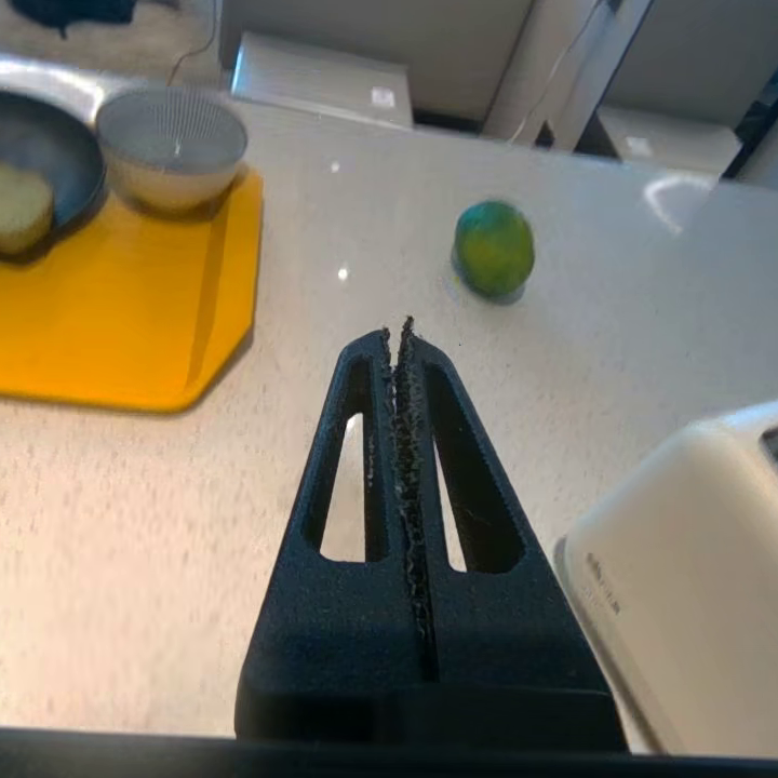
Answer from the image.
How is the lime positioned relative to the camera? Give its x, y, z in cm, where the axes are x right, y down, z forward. [12.9, -12.9, 54.5]
